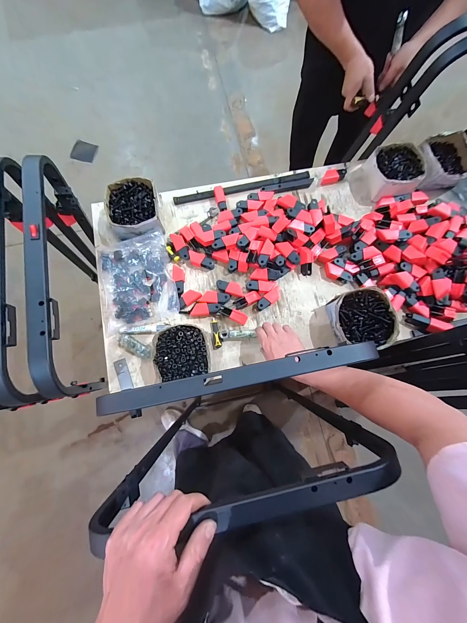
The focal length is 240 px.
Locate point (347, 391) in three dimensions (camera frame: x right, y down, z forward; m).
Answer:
(0.211, 0.147, 0.441)

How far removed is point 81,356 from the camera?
1.438 metres

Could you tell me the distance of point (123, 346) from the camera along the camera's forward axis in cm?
66.0

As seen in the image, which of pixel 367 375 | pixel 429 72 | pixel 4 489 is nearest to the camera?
pixel 367 375

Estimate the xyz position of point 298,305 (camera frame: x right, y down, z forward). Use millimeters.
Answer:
(191, -16, 701)

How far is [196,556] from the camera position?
284 mm

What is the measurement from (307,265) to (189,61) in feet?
6.995

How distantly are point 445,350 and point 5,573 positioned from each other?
2349 mm

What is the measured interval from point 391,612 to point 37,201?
697mm

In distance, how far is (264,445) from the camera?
715 millimetres

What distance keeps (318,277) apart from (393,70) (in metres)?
0.605

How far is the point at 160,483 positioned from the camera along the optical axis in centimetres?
125.3

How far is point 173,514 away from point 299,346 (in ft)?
1.265

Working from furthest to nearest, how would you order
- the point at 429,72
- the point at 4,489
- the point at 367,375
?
the point at 4,489 > the point at 429,72 > the point at 367,375

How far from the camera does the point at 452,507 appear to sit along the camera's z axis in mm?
249

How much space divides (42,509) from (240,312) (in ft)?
5.756

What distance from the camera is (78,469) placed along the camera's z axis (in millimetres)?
1289

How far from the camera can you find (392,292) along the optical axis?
683 mm

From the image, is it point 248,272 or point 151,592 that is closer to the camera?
point 151,592

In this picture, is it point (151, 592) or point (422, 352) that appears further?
point (422, 352)

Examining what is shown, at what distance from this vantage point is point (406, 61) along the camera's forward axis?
64.4 cm

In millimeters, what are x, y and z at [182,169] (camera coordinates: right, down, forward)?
(-359, -999, 1682)
